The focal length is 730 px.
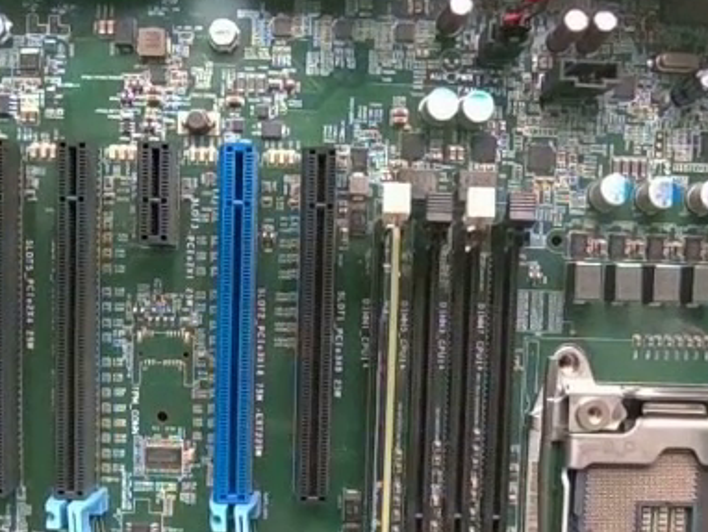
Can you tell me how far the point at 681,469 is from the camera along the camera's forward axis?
0.630ft

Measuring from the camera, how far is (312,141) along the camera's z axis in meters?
0.194

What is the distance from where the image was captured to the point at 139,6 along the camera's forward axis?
0.192m

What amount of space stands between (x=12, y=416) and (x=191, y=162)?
80mm

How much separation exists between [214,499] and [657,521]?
0.386ft

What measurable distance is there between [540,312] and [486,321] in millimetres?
15

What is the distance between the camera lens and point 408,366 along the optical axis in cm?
19.0

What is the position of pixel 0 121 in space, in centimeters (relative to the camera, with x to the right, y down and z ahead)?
(-9.1, -3.7, 18.9)

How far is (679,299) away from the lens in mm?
191

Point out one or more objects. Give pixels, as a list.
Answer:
- ram (390, 403)

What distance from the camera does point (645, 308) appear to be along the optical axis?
0.196 meters

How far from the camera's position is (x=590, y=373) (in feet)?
0.637

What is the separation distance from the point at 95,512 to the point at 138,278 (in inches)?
2.41

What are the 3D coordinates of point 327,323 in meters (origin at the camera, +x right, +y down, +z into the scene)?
(-0.007, 0.015, 0.184)

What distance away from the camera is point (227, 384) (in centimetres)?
17.9
